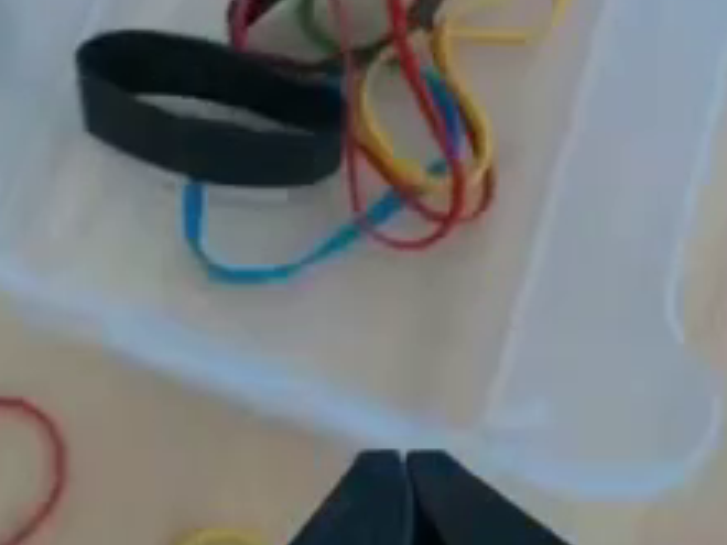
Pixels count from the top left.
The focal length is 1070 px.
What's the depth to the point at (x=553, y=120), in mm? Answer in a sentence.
In camera coordinates, the point at (x=553, y=120) has a depth of 277 mm.
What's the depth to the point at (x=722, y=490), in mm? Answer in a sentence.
In camera coordinates, the point at (x=722, y=490) has a depth of 266 mm.
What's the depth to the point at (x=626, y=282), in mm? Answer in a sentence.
In camera coordinates, the point at (x=626, y=282) has a depth of 272 mm.
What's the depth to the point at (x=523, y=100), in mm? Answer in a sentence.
In camera coordinates, the point at (x=523, y=100) has a depth of 276 mm.
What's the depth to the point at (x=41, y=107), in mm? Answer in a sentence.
In camera coordinates, the point at (x=41, y=107) has a depth of 241 mm.
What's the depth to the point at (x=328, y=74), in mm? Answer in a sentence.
In camera coordinates, the point at (x=328, y=74) has a depth of 245 mm.
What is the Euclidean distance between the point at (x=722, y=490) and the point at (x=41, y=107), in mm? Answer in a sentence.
Going straight from the point at (x=722, y=490) to the point at (x=41, y=107) covers 186 mm.
